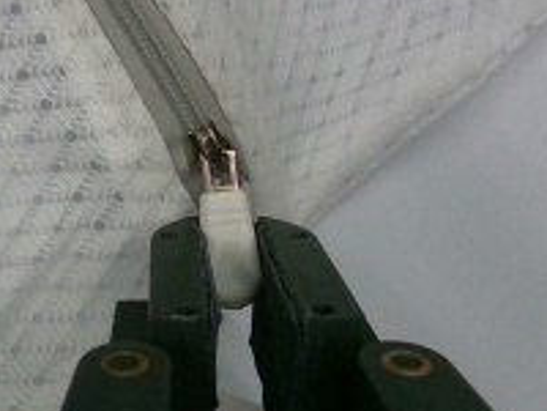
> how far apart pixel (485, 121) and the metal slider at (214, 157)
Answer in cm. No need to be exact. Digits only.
10
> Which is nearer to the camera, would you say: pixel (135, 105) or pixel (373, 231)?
pixel (135, 105)
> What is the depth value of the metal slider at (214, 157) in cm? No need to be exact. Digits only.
10
